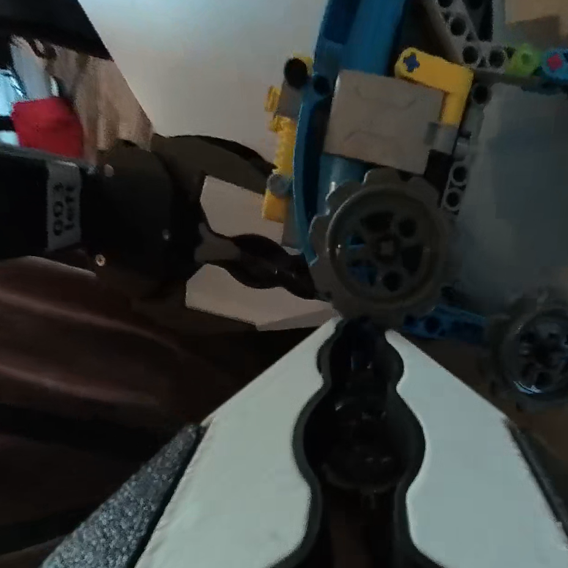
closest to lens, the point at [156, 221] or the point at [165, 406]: the point at [156, 221]
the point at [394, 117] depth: 0.152 metres
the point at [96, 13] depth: 0.597 metres
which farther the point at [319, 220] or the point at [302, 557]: the point at [319, 220]
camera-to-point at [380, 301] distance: 0.129 metres
